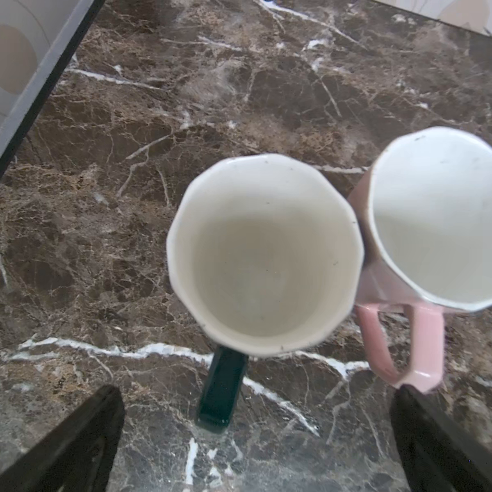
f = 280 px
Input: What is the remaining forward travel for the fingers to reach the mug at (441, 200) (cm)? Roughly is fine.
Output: 9 cm
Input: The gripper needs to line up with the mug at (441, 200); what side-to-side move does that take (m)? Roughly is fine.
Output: 0.11 m to the right
